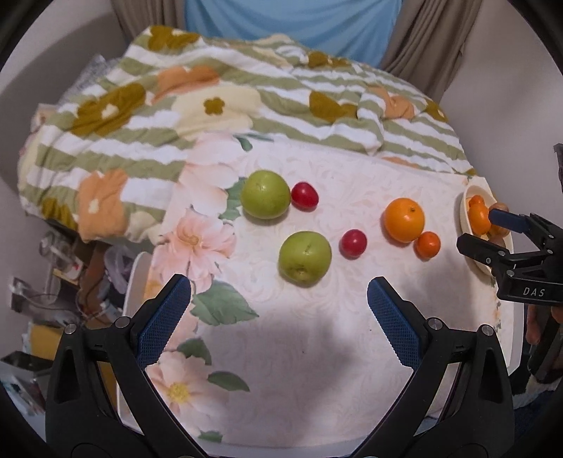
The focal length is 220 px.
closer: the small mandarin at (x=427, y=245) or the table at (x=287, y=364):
the table
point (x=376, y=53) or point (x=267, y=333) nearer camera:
point (x=267, y=333)
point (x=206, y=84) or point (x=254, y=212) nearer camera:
point (x=254, y=212)
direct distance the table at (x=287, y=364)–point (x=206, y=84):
81 cm
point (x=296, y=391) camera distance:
17 cm
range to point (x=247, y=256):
23 cm
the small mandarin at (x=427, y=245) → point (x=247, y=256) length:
23 cm
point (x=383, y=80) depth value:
88 cm
